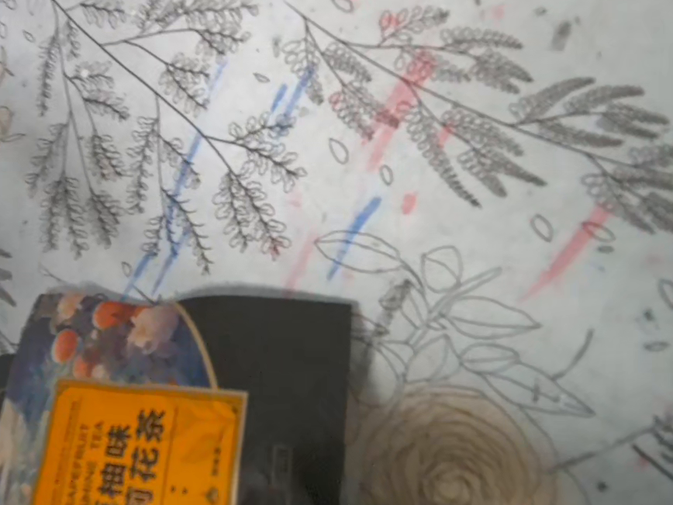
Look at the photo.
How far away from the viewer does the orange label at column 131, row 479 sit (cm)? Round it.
11 centimeters.

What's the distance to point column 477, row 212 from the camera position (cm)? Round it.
Point column 477, row 212 sits about 12 centimeters away.

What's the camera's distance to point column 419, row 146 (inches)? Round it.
It's 5 inches away.

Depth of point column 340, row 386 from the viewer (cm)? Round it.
It's roughly 11 centimeters from the lens.

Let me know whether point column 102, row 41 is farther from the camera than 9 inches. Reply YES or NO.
NO

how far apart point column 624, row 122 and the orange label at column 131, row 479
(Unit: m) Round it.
They're about 0.13 meters apart.

